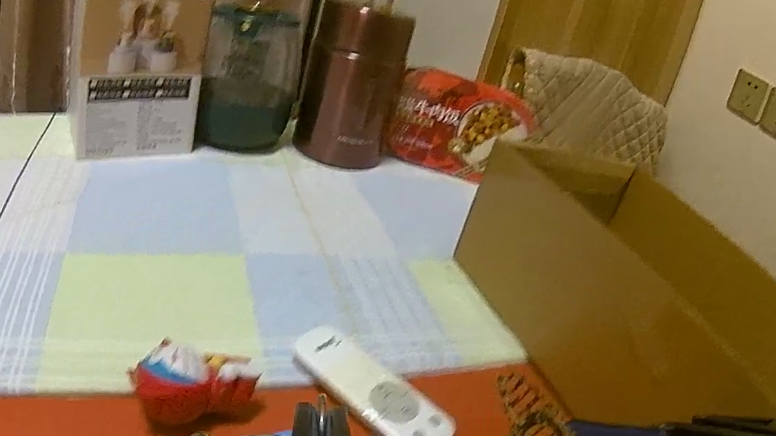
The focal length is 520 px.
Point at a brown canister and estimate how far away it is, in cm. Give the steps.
Position in the image: (355, 92)
Endpoints: (307, 75), (398, 95)
Span in pixels = sqrt((398 - 307)^2 + (95 - 75)^2) = 93 px
Physical span ≈ 10.8 cm
Depth = focal length * physical span / span in pixels = 520 * 10.8 / 93 = 60.4 cm
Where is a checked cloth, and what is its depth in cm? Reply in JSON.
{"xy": [145, 224], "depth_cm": 42.9}
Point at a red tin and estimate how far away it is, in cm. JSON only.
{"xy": [449, 116], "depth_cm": 63.0}
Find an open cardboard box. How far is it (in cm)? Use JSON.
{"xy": [617, 307], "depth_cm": 30.5}
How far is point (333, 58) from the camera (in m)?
0.541
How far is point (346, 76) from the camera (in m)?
0.547
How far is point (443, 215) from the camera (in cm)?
56.3
